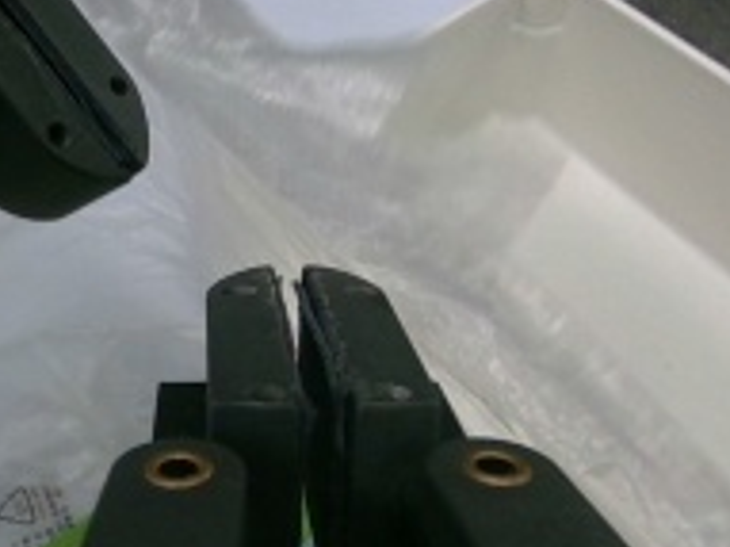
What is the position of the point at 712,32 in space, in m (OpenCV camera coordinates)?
(0.566, -0.397, 1.496)

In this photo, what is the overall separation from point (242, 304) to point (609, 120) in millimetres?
348

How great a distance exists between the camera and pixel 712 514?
1.119 ft

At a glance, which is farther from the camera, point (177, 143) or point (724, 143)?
point (177, 143)

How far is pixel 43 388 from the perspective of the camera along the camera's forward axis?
0.372 meters

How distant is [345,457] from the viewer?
0.258ft

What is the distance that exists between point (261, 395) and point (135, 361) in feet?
1.036

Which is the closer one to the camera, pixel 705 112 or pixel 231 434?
pixel 231 434

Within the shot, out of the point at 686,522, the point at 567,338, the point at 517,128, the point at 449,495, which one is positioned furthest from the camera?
the point at 517,128

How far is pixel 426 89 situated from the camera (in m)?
0.399

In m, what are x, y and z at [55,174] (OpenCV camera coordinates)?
(-0.043, -0.014, 0.110)

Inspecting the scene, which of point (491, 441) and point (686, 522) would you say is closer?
point (491, 441)

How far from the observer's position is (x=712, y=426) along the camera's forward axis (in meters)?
0.361

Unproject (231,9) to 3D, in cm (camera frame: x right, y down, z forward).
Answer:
(-8.3, -16.0, 50.6)

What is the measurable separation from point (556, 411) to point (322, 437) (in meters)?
0.296

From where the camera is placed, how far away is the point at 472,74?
0.416m

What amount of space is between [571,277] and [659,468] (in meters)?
0.095

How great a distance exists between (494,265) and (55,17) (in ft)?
1.019

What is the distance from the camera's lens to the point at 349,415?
0.258 feet

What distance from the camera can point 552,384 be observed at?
0.372 metres

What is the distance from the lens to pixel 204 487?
2.64 inches

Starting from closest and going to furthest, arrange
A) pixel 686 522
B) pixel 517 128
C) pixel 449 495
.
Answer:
1. pixel 449 495
2. pixel 686 522
3. pixel 517 128

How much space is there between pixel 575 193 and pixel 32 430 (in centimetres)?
28.3
